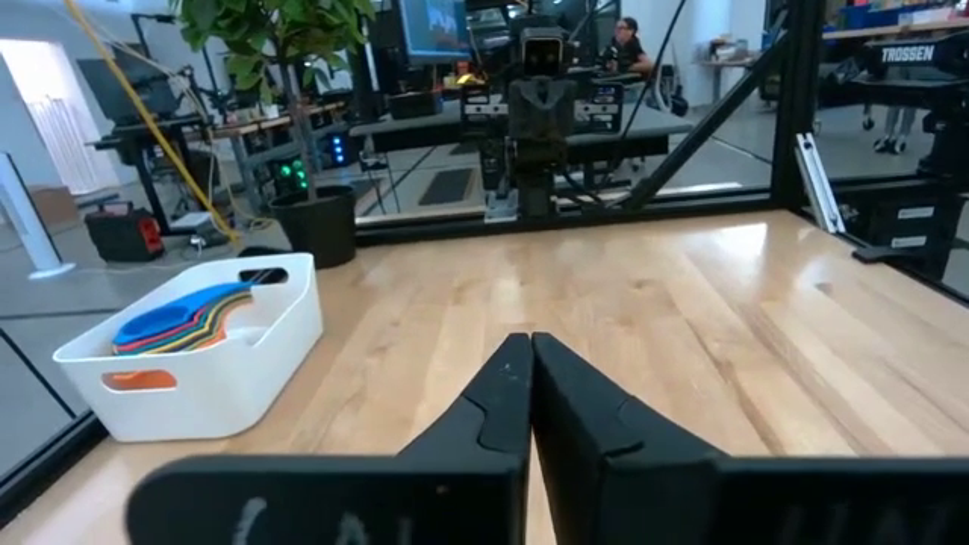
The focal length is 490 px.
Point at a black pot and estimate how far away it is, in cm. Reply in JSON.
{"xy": [318, 221], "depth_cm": 67.6}
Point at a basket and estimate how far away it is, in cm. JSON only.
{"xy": [206, 395], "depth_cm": 35.8}
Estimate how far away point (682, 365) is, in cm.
39.7
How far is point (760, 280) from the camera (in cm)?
52.0
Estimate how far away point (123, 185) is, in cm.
495.1
